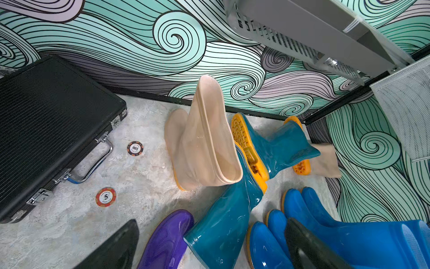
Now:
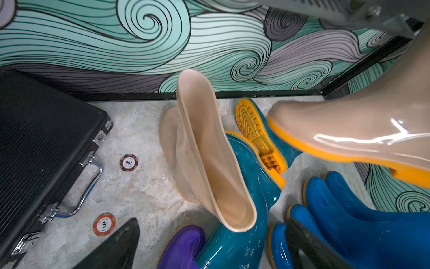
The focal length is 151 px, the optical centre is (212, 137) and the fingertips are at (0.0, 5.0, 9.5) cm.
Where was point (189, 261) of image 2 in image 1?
[178, 238]
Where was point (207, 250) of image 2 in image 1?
[196, 229]
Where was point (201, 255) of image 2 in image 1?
[190, 232]
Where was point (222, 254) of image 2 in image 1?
[208, 236]
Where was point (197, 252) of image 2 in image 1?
[186, 231]
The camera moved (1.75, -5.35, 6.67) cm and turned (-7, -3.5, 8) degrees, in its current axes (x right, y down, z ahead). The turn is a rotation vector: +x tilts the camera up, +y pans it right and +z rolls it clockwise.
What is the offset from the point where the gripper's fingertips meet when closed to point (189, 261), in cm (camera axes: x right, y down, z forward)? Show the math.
In image 1: (178, 238)
Lens distortion: small
With the camera's turn undone = (178, 238) rotated by (7, 3.5, -8) degrees = (202, 215)
Disparity in y = 215 − 261 = -46 px
Pixels from centre = 215 − 137 = 78 px
Depth = (focal length × move down − pixels from centre × move ahead) ÷ disparity = (151 × (-5.35) − 78 × 6.67) ÷ (-46) = (-807.85 − 520.26) ÷ (-46) = -1328.11 ÷ (-46) = 28.9 cm
Right of the camera ≈ -4.3 cm
Down from the camera ≈ 22.2 cm
From the fingertips = (right, down, depth) − fingertips = (-4.3, 22.2, 28.9) − (0.0, 5.0, 9.5) = (-4.3, 17.2, 19.4) cm
Between the fingers? no
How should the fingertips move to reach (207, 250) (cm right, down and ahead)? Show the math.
In image 1: (196, 229)
Lens distortion: small
With the camera's turn undone = (196, 229) rotated by (7, 3.5, -8) degrees = (217, 206)
Disparity in y = 206 − 250 = -44 px
Pixels from centre = 206 − 137 = 69 px
Depth = (focal length × move down − pixels from centre × move ahead) ÷ disparity = (151 × (-5.35) − 69 × 6.67) ÷ (-44) = (-807.85 − 460.23) ÷ (-44) = -1268.08 ÷ (-44) = 28.8 cm
Right of the camera ≈ -0.9 cm
Down from the camera ≈ 20.2 cm
From the fingertips = (right, down, depth) − fingertips = (-0.9, 20.2, 28.8) − (0.0, 5.0, 9.5) = (-0.9, 15.2, 19.3) cm
Between the fingers? no
